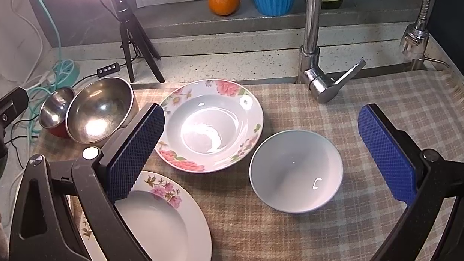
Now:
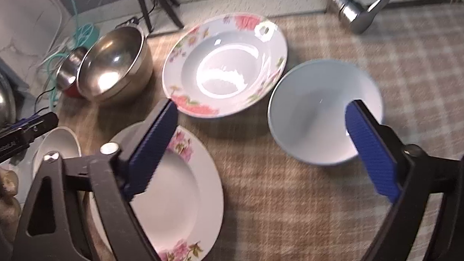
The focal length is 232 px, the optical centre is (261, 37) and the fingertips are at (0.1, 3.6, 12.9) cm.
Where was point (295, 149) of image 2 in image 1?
[270, 200]
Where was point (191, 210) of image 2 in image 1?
[180, 249]
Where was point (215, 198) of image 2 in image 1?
[203, 238]
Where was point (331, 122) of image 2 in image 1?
[299, 181]
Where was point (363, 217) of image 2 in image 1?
[329, 253]
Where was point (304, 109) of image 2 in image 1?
[277, 169]
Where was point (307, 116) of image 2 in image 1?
[279, 175]
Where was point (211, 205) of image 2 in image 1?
[200, 245]
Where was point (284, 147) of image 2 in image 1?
[261, 198]
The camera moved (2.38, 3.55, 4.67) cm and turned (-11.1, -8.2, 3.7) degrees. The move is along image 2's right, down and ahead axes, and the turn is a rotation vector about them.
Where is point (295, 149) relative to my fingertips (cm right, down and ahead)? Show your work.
Match in image 1: (270, 200)
Lens distortion: too large to triangulate
Depth by eye ≈ 19.5 cm
Right of the camera ≈ 3.1 cm
Down from the camera ≈ 10.4 cm
Offset = (right, down, depth) − fingertips = (3.1, 10.4, 19.5) − (0.1, 3.6, 12.9) = (3.0, 6.8, 6.6) cm
Between the fingers? no
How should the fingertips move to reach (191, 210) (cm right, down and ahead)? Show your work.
Match in image 1: (180, 249)
Lens distortion: too large to triangulate
Depth by eye ≈ 19.8 cm
Right of the camera ≈ -7.8 cm
Down from the camera ≈ 19.4 cm
Offset = (right, down, depth) − fingertips = (-7.8, 19.4, 19.8) − (0.1, 3.6, 12.9) = (-7.9, 15.8, 6.9) cm
Between the fingers? no
